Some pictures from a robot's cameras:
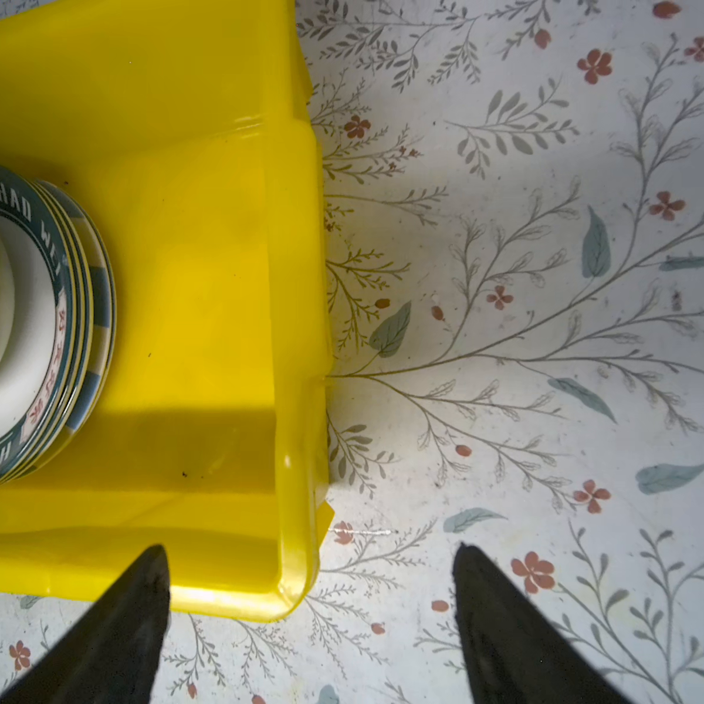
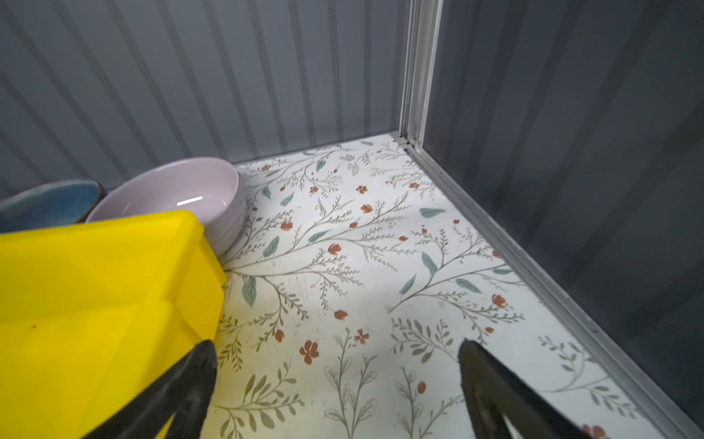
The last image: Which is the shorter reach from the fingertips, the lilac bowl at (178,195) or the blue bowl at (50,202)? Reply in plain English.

the lilac bowl

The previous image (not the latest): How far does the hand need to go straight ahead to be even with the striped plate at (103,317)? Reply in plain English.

The striped plate at (103,317) is 6.5 inches ahead.

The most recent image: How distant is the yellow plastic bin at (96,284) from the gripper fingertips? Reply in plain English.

roughly 10.3 inches

